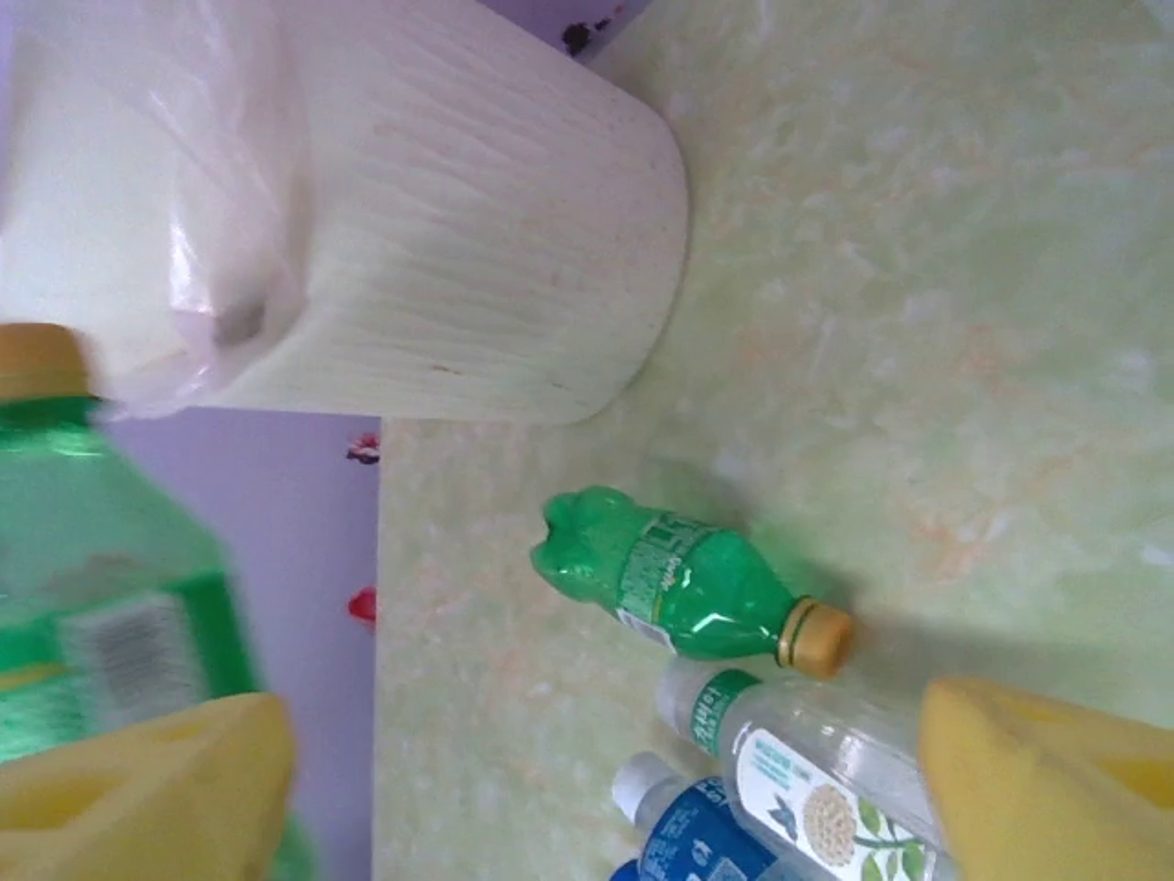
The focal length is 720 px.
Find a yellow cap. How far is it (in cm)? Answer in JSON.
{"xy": [817, 637], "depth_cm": 28.4}
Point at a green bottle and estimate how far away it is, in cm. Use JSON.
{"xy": [686, 582], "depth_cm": 31.0}
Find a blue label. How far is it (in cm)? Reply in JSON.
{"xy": [699, 843], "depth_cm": 28.3}
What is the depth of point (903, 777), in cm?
22.1
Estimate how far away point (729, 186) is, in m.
0.384
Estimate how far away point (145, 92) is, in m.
0.218
